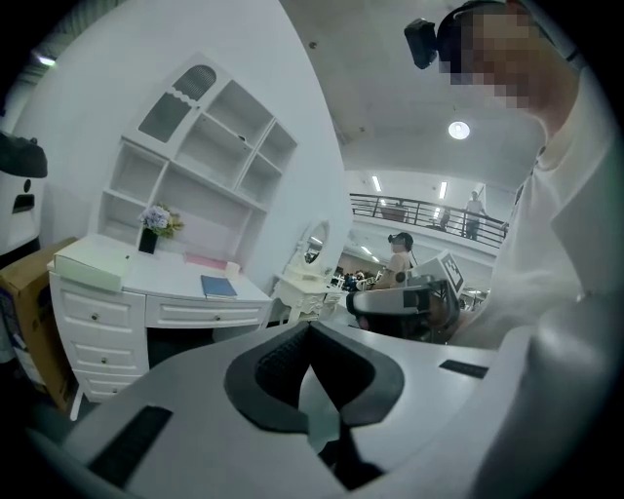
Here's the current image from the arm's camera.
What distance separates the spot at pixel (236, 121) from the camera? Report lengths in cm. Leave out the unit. 83.9
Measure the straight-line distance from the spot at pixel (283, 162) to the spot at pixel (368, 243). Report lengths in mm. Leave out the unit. 4805
